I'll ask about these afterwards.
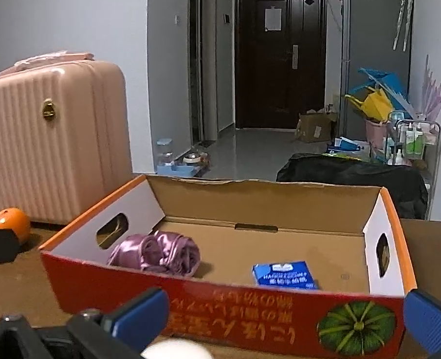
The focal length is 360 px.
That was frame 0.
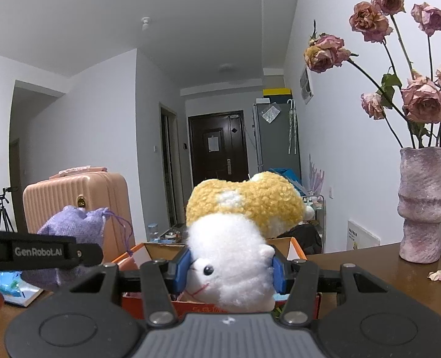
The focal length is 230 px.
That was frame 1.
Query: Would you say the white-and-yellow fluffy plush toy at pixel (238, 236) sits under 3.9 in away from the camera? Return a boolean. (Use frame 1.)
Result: false
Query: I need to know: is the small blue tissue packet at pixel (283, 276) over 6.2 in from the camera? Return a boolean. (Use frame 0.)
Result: true
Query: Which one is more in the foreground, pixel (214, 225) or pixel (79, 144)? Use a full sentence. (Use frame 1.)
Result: Between pixel (79, 144) and pixel (214, 225), the nearer to the camera turns out to be pixel (214, 225).
